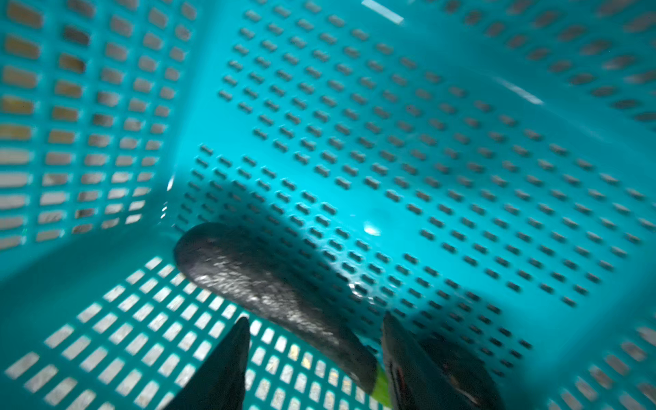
**In terms of distance from the camera, does pixel (416,16) exceed pixel (451,322)? (yes/no)**
no

**Depth reading at the dark elongated food at pixel (262,280), in millimetres? Reply in plain English.**
141 mm.

**Does pixel (261,306) sit beyond the 200 mm mark from the camera? (yes/no)**
no

**Check whether the distance from the camera to pixel (487,358) is below 400 mm. (yes/no)**
yes

**Say how far pixel (208,58) is from the dark elongated food at pixel (262,280). I need it in millimetres. Reply in plain English.**
Just about 133 mm.

